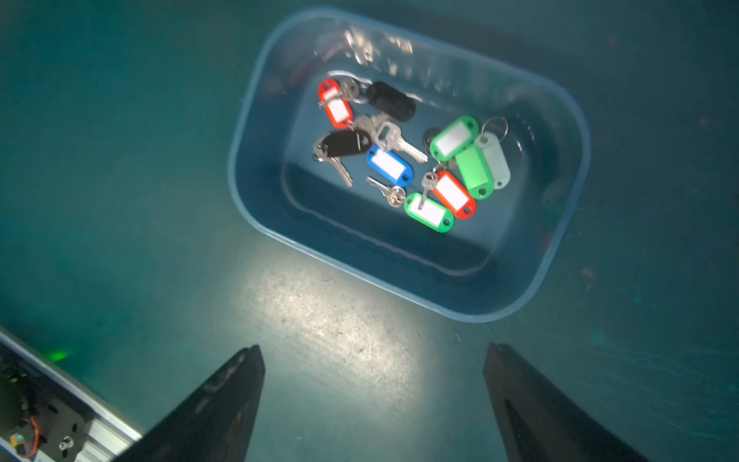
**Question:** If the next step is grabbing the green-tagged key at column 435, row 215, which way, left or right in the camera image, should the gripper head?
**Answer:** right

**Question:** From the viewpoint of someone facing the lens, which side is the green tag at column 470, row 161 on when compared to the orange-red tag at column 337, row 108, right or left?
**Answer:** left

